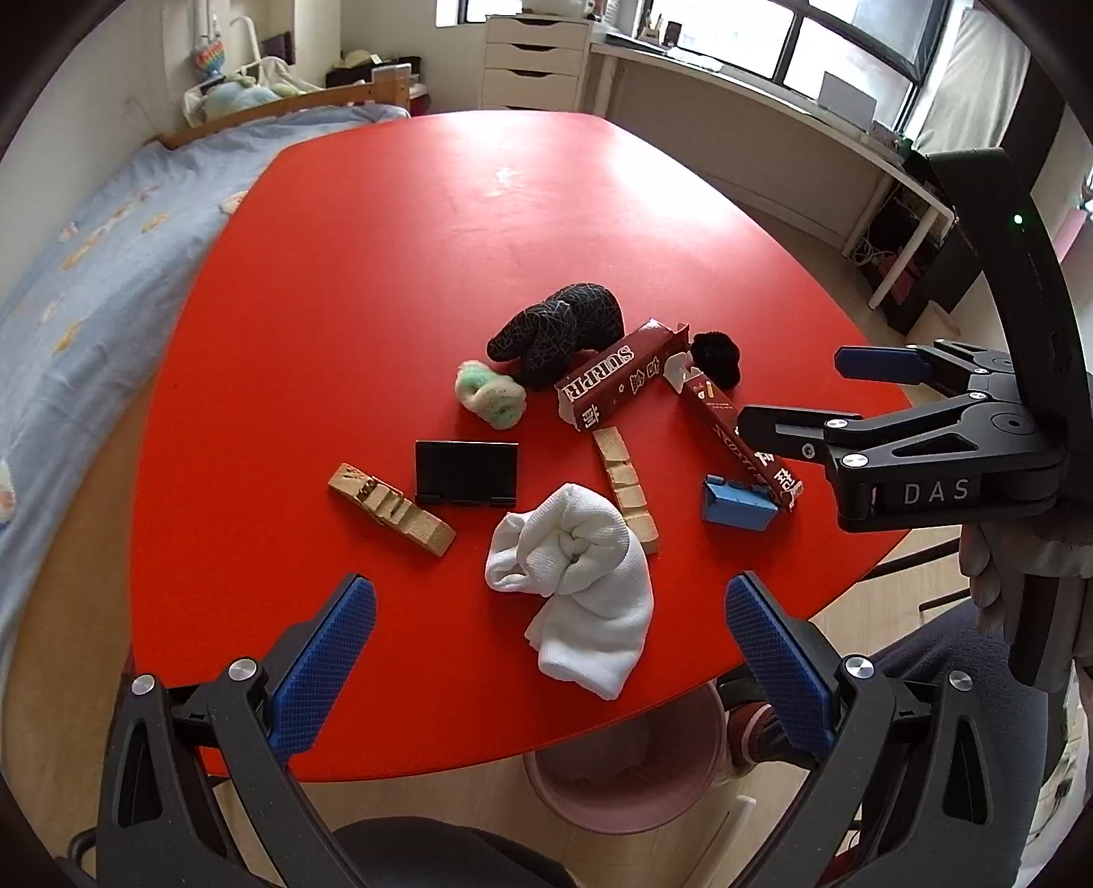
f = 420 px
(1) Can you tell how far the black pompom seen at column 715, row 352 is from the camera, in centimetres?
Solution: Maybe 21 centimetres.
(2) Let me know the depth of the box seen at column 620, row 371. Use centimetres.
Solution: I'd say 19 centimetres.
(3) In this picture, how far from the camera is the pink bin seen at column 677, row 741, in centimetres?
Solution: The camera is 41 centimetres from the pink bin seen at column 677, row 741.
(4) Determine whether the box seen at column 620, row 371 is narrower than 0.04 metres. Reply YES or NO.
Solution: YES.
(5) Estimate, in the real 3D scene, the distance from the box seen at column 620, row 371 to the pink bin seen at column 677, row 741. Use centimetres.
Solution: Around 46 centimetres, point to point.
